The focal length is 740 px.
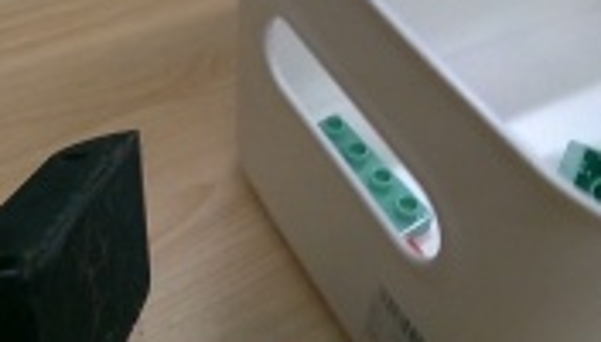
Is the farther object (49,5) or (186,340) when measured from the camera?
(49,5)

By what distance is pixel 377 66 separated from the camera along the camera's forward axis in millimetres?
167

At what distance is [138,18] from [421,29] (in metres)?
0.14

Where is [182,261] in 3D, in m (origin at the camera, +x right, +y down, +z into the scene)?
(-0.045, 0.034, 0.284)

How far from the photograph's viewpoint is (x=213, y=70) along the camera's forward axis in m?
0.35

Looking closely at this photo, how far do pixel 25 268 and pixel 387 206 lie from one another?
226mm

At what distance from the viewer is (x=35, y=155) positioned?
1.001 ft

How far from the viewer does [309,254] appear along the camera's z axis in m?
0.26

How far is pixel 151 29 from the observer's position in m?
0.36

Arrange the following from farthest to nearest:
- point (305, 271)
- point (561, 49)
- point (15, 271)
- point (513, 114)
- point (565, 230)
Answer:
point (561, 49) → point (513, 114) → point (305, 271) → point (565, 230) → point (15, 271)

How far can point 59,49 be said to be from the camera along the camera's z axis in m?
0.34

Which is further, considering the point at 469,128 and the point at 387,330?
the point at 387,330

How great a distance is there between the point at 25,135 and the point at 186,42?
0.09 m

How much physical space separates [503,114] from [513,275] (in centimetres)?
19.6

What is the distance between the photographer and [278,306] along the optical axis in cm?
27.7

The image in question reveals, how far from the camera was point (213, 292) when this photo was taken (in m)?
0.28

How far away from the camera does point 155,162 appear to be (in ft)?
1.02

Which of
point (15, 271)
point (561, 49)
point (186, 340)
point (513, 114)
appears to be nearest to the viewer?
point (15, 271)

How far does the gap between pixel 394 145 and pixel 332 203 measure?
51 millimetres

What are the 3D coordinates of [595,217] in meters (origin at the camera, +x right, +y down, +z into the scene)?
(0.052, 0.008, 0.130)

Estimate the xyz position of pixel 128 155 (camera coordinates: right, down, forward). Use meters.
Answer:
(-0.022, -0.002, 0.094)

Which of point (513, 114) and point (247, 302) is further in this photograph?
point (513, 114)
